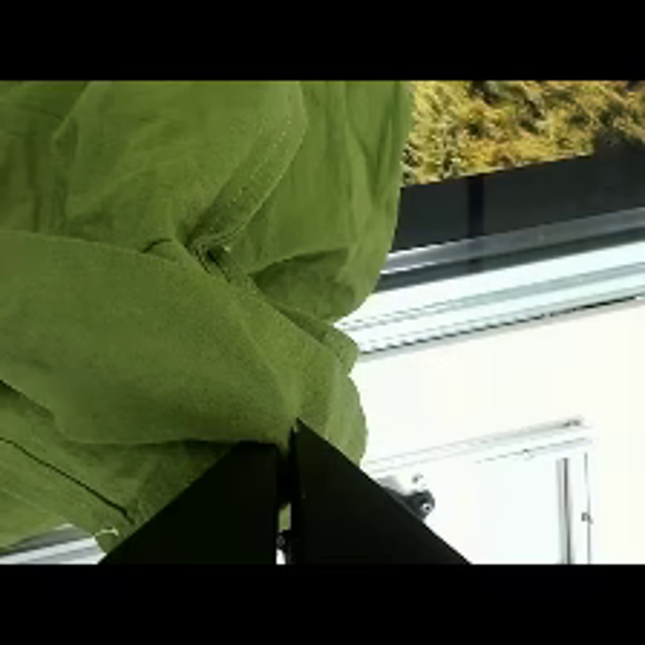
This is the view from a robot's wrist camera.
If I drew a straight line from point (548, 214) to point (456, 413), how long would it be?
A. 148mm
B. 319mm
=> A
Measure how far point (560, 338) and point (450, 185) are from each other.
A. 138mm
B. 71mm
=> A
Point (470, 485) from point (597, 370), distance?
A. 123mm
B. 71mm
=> A
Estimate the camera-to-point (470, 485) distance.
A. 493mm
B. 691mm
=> A
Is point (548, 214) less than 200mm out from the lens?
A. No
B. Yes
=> A
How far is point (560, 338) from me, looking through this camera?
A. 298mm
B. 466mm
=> B
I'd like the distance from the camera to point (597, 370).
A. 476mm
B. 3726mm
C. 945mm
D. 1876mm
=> A
